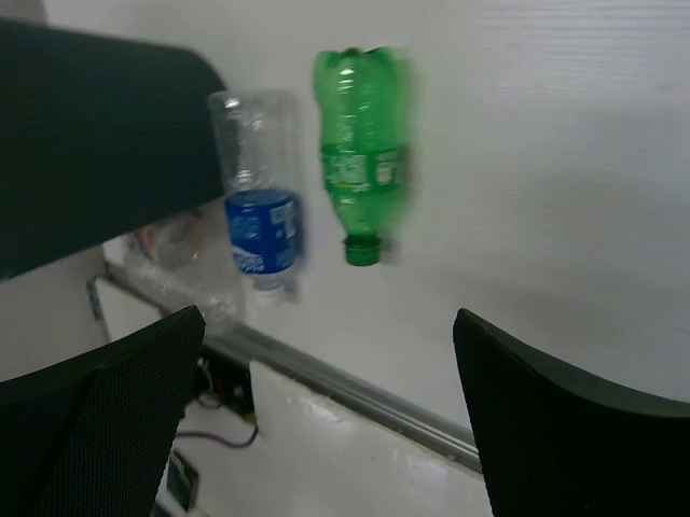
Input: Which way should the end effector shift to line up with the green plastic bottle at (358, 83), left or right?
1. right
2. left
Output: 1. right
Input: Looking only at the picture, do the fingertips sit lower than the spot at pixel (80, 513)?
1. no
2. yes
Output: 1. no
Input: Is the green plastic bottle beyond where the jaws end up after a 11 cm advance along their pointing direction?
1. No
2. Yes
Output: 2. Yes
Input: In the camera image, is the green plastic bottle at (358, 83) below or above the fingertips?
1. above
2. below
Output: 1. above
